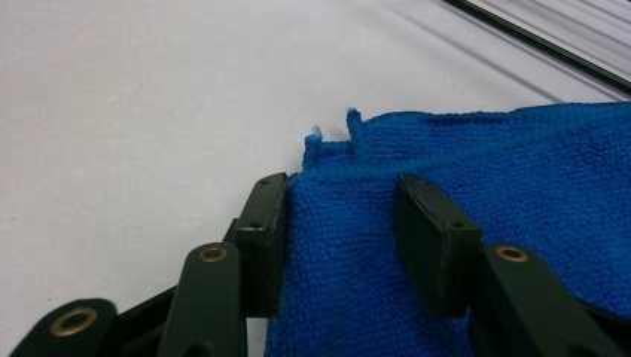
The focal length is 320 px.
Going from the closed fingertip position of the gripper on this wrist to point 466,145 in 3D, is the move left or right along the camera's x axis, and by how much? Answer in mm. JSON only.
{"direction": "right", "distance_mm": 39}

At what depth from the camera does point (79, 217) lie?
0.112 m

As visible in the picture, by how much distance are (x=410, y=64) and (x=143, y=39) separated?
12.4 cm

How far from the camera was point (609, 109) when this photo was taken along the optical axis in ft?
0.321

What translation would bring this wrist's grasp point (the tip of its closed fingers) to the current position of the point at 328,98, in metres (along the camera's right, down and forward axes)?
(-0.003, -0.040, 0.026)

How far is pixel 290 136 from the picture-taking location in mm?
130

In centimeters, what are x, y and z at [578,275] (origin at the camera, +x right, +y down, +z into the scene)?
(7.0, 2.6, 8.5)

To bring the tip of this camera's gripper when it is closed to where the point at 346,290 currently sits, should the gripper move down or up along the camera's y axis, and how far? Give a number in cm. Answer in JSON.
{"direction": "down", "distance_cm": 2.2}

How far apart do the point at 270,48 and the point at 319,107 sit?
0.134 feet

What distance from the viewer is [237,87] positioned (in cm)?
13.9

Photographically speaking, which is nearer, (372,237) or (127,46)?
(372,237)

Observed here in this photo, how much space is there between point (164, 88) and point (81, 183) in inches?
1.97

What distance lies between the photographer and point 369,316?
0.080 meters

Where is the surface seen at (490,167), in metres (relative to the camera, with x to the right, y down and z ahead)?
(0.053, -0.003, 0.097)

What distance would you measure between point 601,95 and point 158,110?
0.194 meters

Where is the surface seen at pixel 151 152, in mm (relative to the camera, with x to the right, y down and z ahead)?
(-63, -10, 124)

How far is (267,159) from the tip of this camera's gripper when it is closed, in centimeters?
3.3

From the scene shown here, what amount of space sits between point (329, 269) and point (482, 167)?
2.21 inches

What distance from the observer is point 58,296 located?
10.1cm

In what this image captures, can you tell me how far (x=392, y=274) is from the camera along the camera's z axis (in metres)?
0.085

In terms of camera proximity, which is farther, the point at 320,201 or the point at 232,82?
the point at 232,82

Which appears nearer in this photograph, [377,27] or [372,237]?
[372,237]

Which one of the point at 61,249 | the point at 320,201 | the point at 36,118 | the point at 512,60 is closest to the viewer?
the point at 320,201

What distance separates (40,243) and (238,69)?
98mm

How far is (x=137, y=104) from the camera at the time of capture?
13.4 centimetres

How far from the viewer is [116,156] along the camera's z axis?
12.3 centimetres

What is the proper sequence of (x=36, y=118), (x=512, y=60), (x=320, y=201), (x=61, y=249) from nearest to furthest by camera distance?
(x=320, y=201), (x=61, y=249), (x=36, y=118), (x=512, y=60)
